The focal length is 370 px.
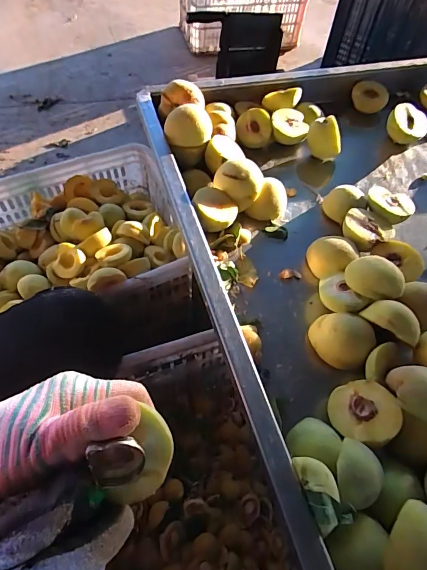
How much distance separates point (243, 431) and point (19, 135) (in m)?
1.200

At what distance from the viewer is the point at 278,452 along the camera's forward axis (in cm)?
30.5

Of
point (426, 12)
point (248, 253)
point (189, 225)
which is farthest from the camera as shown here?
point (426, 12)

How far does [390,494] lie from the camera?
0.321 metres

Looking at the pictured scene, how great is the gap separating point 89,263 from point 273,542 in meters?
0.535

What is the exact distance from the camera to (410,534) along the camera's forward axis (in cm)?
28.6

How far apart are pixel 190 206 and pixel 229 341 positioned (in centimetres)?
18.8

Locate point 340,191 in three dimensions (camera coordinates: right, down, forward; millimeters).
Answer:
(180, -133, 540)

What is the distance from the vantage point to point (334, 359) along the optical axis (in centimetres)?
40.1

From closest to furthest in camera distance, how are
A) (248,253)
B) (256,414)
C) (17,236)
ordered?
1. (256,414)
2. (248,253)
3. (17,236)

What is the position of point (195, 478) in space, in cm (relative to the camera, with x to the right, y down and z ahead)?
(-2.7, 29.3, 56.0)

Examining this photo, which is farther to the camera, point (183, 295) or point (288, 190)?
point (183, 295)

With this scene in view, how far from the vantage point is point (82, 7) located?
189.9cm

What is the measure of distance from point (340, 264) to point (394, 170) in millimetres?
264

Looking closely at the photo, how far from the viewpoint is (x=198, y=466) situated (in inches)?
23.05

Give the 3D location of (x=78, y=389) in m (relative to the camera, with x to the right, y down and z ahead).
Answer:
(-0.085, 0.066, 0.232)

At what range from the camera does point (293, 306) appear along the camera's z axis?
0.453 meters

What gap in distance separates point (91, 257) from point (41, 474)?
0.516m

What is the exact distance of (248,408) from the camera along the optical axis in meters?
0.326

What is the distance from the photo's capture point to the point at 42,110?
4.423ft

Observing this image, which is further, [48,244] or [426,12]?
[426,12]

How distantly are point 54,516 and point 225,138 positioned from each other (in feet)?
1.689

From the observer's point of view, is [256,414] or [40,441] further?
[256,414]
